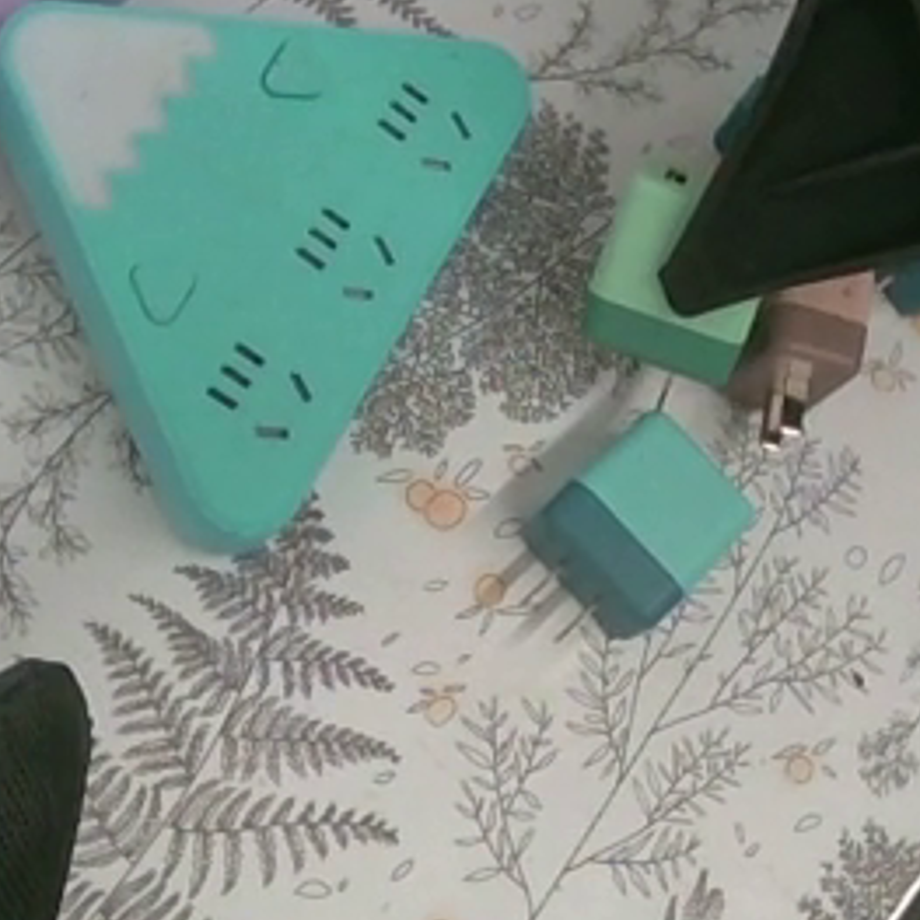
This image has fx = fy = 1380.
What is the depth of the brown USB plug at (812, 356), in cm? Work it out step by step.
Physical size ~ 2.7 cm
Edge pixels: (754, 332), (851, 373)
Size in pixels = sqrt((851 - 754)**2 + (373 - 332)**2) = 105 px
Depth = focal length * physical size / size in pixels = 1380 * 2.7 / 105 = 35.5 cm
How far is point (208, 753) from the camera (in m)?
0.34
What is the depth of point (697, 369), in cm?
36.6
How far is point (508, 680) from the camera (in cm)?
35.8
